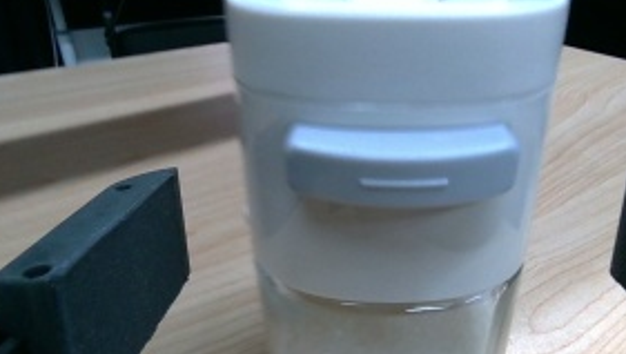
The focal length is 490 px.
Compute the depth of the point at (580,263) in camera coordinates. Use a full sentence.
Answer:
The point at (580,263) lies at roughly 20.7 cm from the camera.
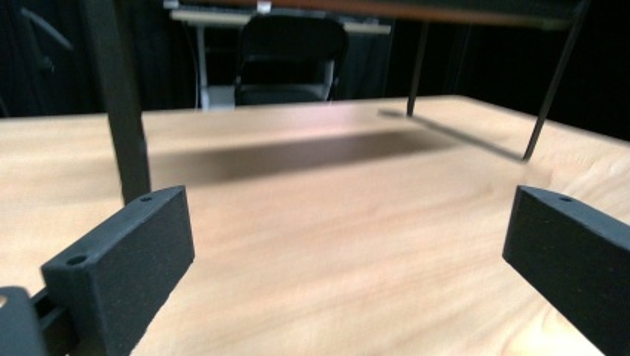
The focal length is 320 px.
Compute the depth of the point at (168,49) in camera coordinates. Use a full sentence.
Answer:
The point at (168,49) lies at roughly 170.8 cm from the camera.
